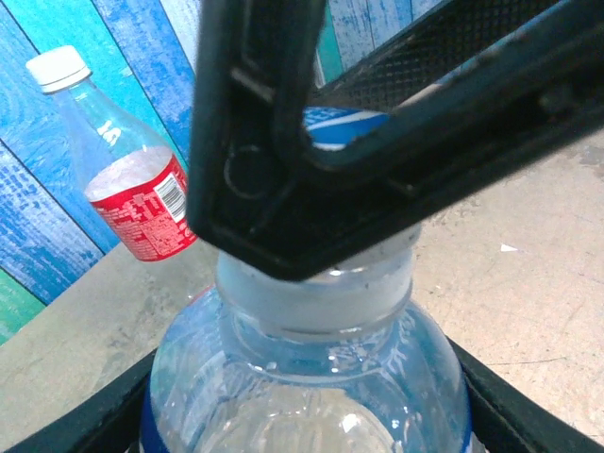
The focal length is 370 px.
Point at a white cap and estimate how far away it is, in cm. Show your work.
Pixel: (58, 68)
Endpoints: (36, 79), (81, 57)
Apparent span = sqrt((81 - 36)^2 + (79 - 57)^2) = 50 px
True span: about 2.9 cm
Distance = focal length * true span / apparent span = 370 * 2.9 / 50 = 21.5 cm
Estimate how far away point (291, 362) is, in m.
0.07
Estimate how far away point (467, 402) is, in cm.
6.9
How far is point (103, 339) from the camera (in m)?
0.39
